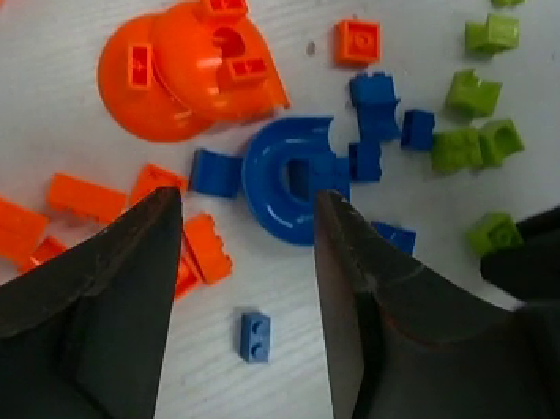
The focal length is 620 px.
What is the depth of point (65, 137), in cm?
20.9
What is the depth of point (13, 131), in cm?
20.3
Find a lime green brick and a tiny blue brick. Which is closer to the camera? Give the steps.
Lime green brick: pixel (474, 95), depth ~ 25.7 cm
Tiny blue brick: pixel (253, 347), depth ~ 21.5 cm
Comparison: 21.5 < 25.7
Answer: tiny blue brick
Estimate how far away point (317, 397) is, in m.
0.231
